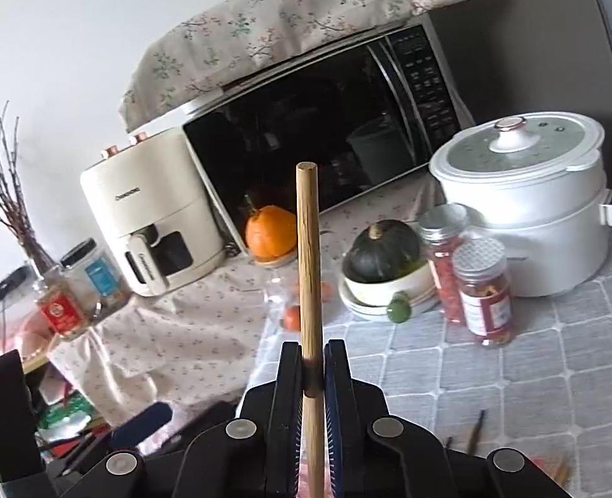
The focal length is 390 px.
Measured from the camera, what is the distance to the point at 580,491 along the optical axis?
21.1cm

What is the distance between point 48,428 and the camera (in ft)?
2.493

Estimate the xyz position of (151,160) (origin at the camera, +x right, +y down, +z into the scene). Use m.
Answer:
(-0.279, -0.159, 0.650)

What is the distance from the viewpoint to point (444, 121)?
0.623 metres

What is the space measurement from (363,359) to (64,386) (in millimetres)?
805

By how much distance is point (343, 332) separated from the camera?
54.7cm

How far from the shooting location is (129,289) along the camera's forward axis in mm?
766

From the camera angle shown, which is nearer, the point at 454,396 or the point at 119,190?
the point at 454,396

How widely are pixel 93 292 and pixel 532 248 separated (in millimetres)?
780

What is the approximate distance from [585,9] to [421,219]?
42.5 centimetres

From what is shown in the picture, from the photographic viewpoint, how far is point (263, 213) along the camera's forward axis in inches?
21.19

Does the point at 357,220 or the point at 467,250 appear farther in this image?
the point at 357,220

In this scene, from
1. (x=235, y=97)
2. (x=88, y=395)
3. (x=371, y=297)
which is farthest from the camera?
(x=88, y=395)

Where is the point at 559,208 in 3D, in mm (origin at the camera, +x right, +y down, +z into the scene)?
(267, -44, 347)

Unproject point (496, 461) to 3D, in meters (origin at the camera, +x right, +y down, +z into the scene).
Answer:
(0.036, 0.040, 0.059)

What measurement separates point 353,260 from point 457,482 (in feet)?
1.583

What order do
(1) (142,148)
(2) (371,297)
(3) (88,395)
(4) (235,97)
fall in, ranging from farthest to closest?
1. (3) (88,395)
2. (1) (142,148)
3. (4) (235,97)
4. (2) (371,297)

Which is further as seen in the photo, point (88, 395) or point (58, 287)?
point (88, 395)

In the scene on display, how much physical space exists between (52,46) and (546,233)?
3.591ft

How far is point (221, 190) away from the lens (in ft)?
2.030

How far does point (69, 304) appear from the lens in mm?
704

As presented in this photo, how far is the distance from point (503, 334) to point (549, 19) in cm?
51.0

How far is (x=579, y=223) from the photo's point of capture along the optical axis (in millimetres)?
353
